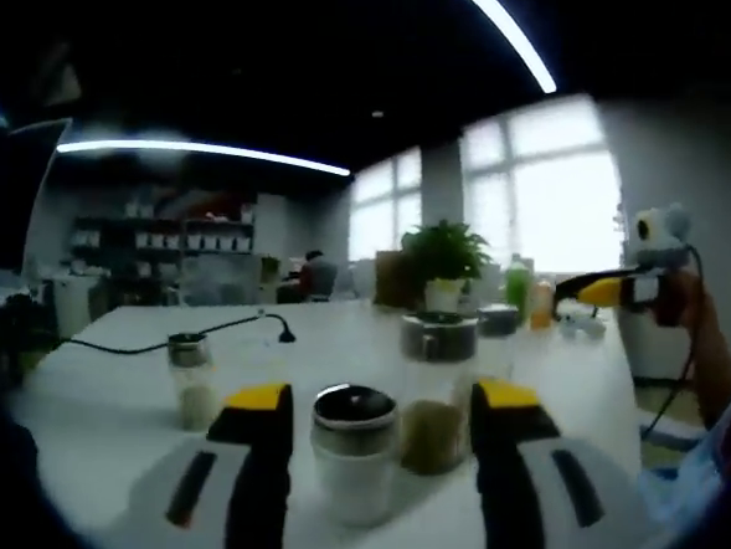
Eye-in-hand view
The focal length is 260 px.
[request] Straight-line distance, the spot at pixel (384, 178) to the spot at pixel (544, 244) in m? No need to be exact.
[reply] 2.6
[request] Straight-line distance, the spot at pixel (319, 225) to the spot at pixel (464, 446) in m? No need to be exact.
[reply] 5.6
[request] Straight-line distance, the spot at pixel (390, 154) to the spot at pixel (236, 363) in m? No need to be exact.
[reply] 3.9
[request] Give me the range from the camera to the spot at pixel (197, 367). I need it in m. No need to be exact.
[reply] 0.2
[request] In this picture, how far from the camera is the spot at pixel (544, 244) in m? No need to be exact.
[reply] 2.0
[request] Looking from the camera, how much further away is the spot at pixel (319, 225) than the spot at pixel (236, 363) in m? No need to be exact.
[reply] 5.1
[request] Camera distance of the spot at pixel (384, 178) in m? No need to be exact.
[reply] 3.8
